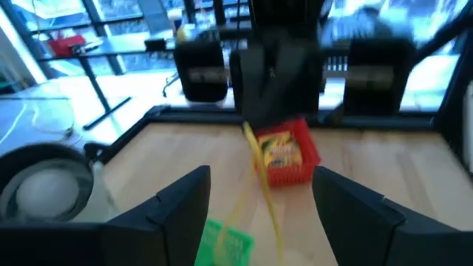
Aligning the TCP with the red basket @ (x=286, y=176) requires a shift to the right.
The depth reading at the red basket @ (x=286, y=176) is forty-one centimetres.
